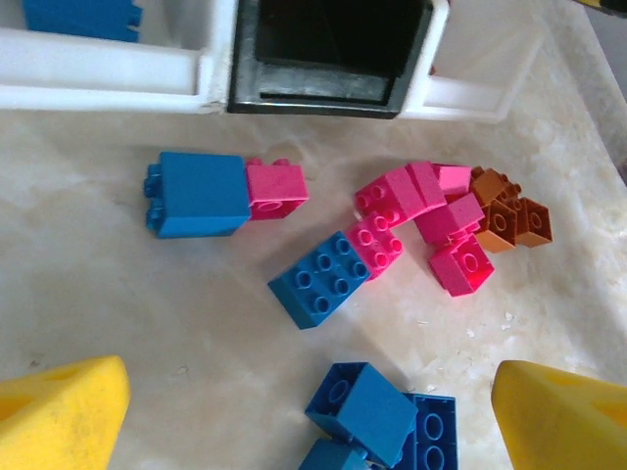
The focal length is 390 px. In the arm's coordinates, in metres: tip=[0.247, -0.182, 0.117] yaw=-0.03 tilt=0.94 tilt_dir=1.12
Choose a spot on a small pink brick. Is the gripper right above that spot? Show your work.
Small pink brick: pixel (375, 244)
Going straight down, the gripper lands at: (198, 381)
Error right in the picture ≈ 0.090 m
Error up in the picture ≈ 0.079 m
Picture right, in the arm's axes = (cos(yaw), sin(yaw)) = (cos(-0.03), sin(-0.03)) = (1.000, -0.030)
Picture up, in the arm's axes = (-sin(yaw), cos(yaw)) = (0.030, 1.000)
Move = error right × picture right + error up × picture up = 0.090 × (1.000, -0.030) + 0.079 × (0.030, 1.000) = (0.092, 0.076) m
Target = tip + move = (0.247, -0.182) + (0.092, 0.076) = (0.339, -0.106) m
Length of the move = √(0.092² + 0.076²) = 0.119 m
Lined up (within 0.02 m)? 0.119 ≥ 0.02, so no
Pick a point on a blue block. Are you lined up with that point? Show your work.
Blue block: pixel (197, 191)
Going straight down, the gripper lands at: (198, 381)
Error right in the picture ≈ -0.018 m
Error up in the picture ≈ 0.079 m
Picture right, in the arm's axes = (cos(yaw), sin(yaw)) = (cos(-0.03), sin(-0.03)) = (1.000, -0.030)
Picture up, in the arm's axes = (-sin(yaw), cos(yaw)) = (0.030, 1.000)
Move = error right × picture right + error up × picture up = -0.018 × (1.000, -0.030) + 0.079 × (0.030, 1.000) = (-0.016, 0.080) m
Target = tip + move = (0.247, -0.182) + (-0.016, 0.080) = (0.231, -0.102) m
Length of the move = √((-0.016)² + 0.080²) = 0.082 m
Lined up (within 0.02 m)? 0.082 ≥ 0.02, so no
